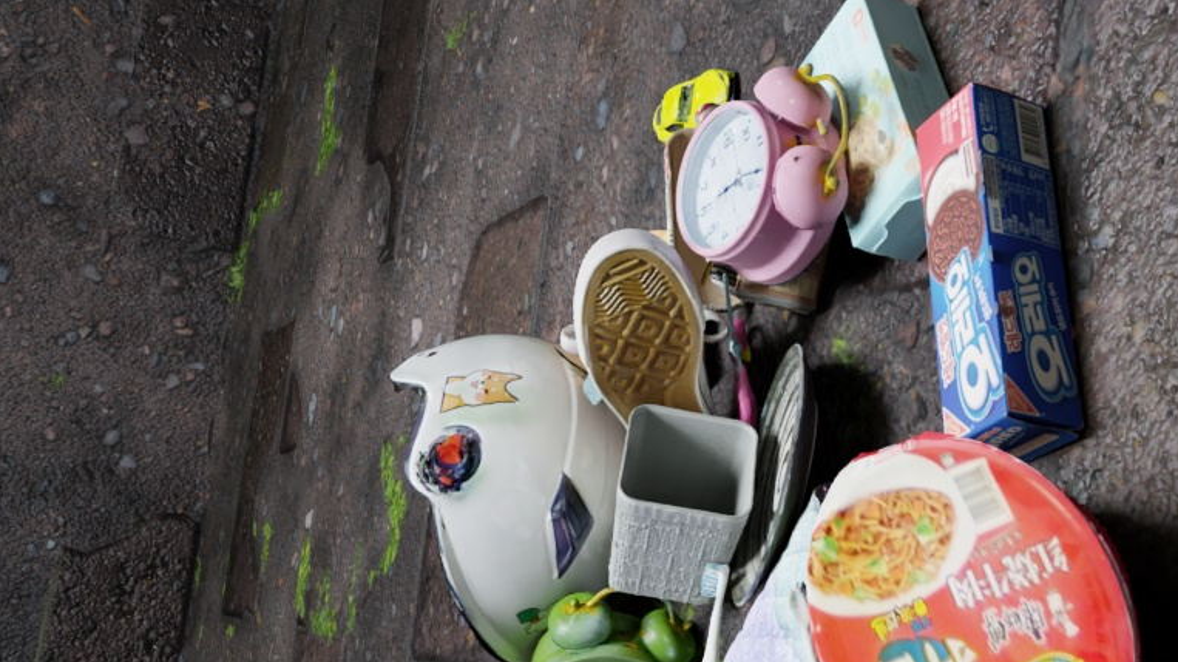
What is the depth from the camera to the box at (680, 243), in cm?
108.1
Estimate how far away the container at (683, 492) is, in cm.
99.5
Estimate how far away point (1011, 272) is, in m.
0.76
